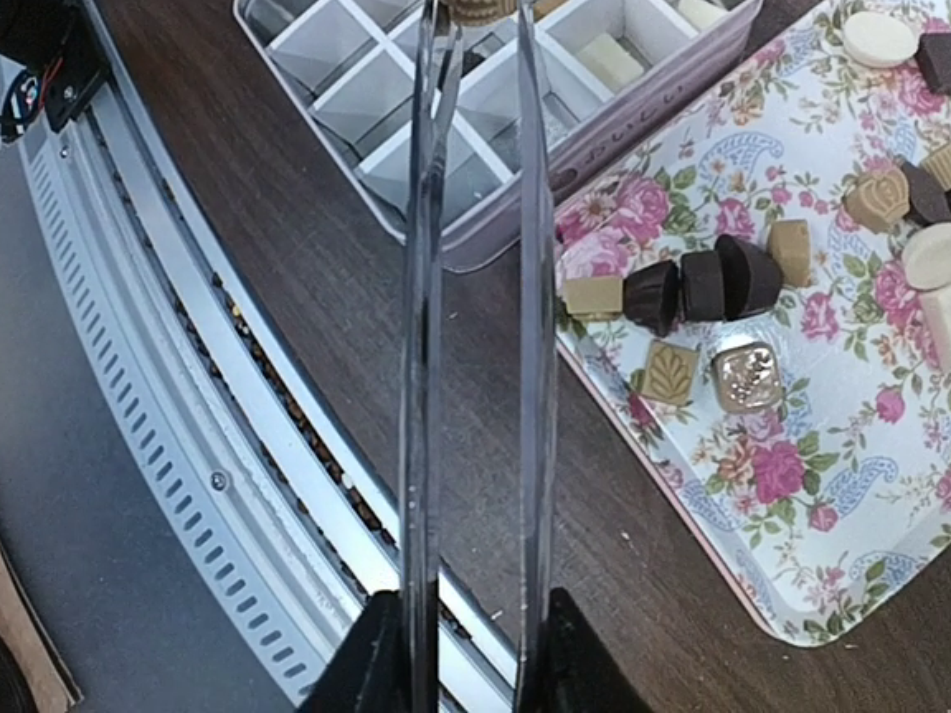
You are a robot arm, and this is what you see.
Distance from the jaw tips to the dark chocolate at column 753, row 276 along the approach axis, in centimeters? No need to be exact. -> approximately 11 cm
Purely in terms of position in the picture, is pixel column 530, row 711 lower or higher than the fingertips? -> lower
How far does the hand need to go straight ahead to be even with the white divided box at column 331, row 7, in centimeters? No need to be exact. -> approximately 20 cm
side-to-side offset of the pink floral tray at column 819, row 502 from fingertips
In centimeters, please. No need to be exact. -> right 14 cm
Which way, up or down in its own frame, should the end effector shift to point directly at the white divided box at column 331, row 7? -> up
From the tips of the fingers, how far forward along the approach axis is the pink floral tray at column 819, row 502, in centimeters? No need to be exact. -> approximately 8 cm
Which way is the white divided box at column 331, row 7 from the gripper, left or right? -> left
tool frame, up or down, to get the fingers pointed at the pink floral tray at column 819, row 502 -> down
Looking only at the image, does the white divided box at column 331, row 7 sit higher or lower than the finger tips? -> higher
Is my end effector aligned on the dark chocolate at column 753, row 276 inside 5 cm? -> no
